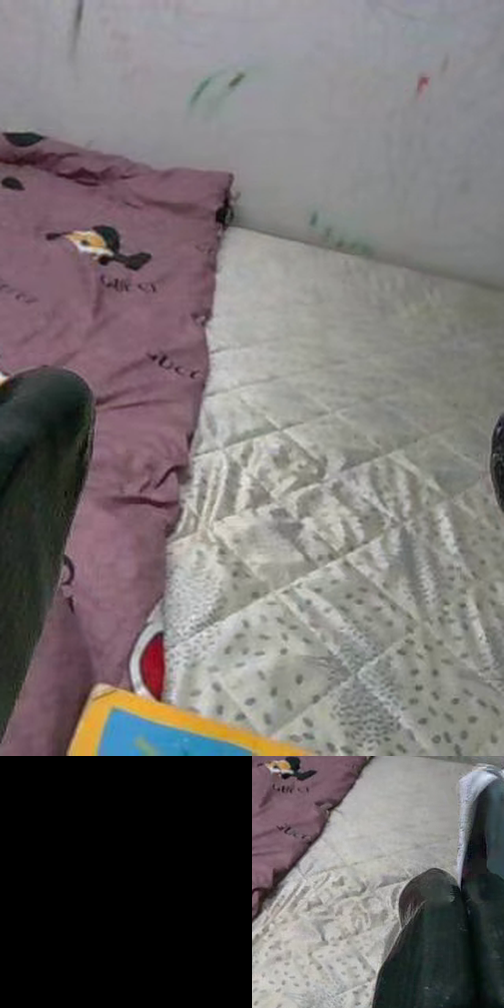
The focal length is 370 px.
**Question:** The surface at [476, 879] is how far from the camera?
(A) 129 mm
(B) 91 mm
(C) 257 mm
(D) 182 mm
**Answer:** (B)

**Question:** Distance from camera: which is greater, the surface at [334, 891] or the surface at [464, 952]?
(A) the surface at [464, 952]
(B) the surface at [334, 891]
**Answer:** (B)

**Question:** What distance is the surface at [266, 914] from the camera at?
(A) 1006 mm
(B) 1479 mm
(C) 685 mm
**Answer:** (C)

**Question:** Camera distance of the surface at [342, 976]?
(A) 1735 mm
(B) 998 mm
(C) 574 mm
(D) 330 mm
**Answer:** (C)

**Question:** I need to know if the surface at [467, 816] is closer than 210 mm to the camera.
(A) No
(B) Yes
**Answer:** (B)

